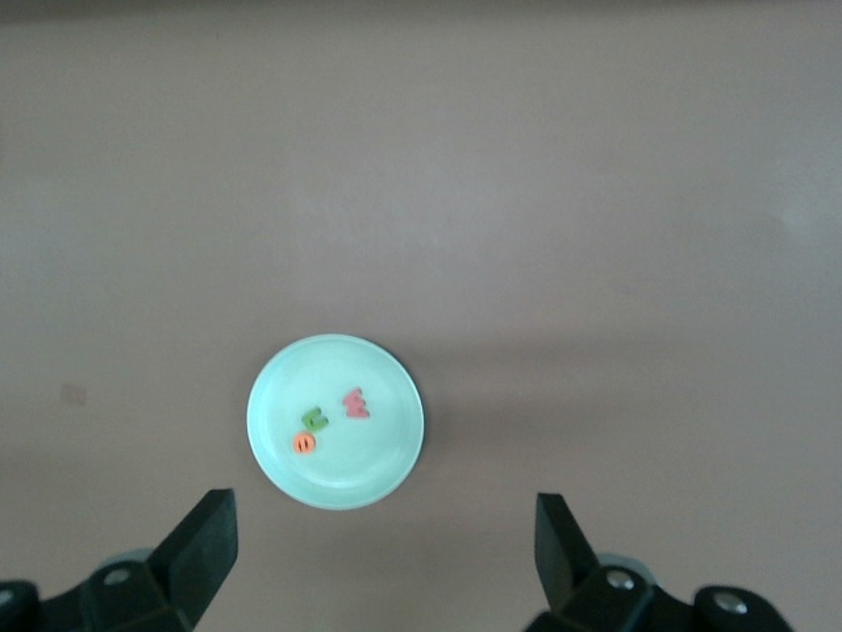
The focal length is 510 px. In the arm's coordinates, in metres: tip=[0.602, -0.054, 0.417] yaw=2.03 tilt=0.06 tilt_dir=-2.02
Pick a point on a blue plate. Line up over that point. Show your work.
Blue plate: pixel (334, 415)
Where the gripper would land: (425, 345)
Offset right in the picture ≈ -0.105 m
Offset up in the picture ≈ -0.080 m
Picture right, in the arm's axes = (cos(yaw), sin(yaw)) = (cos(2.03), sin(2.03)) = (-0.443, 0.896)
Picture up, in the arm's axes = (-sin(yaw), cos(yaw)) = (-0.896, -0.443)
Move = offset right × picture right + offset up × picture up = -0.105 × (-0.443, 0.896) + (-0.080) × (-0.896, -0.443) = (0.118, -0.059) m
Goal = tip + move = (0.602, -0.054) + (0.118, -0.059) = (0.720, -0.113) m
Distance to move = √(0.118² + (-0.059)²) = 0.132 m
Lined up before the move (within 0.02 m)? 0.132 ≥ 0.02, so no
